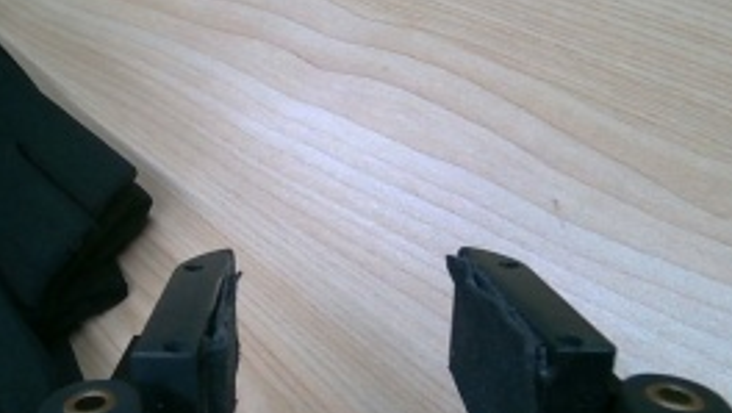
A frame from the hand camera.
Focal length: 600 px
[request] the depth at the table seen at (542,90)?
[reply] The distance between the lens and the table seen at (542,90) is 8.1 inches.
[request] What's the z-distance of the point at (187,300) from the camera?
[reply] From the viewpoint of this photo, the point at (187,300) is 3.3 inches away.
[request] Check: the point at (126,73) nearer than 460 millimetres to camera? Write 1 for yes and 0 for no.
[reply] 1
